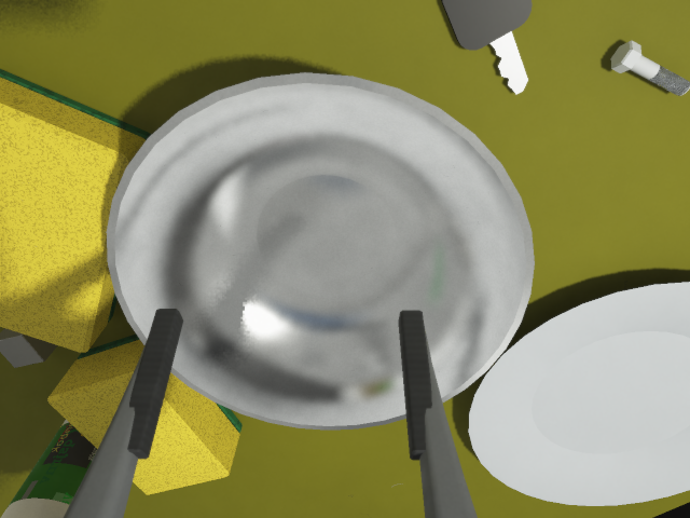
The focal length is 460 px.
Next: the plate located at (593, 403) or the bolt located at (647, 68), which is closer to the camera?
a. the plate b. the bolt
b
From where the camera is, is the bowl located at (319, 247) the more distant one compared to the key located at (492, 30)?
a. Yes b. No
a
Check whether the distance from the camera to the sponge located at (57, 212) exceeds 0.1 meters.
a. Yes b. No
a
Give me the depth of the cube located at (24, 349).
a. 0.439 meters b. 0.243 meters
b
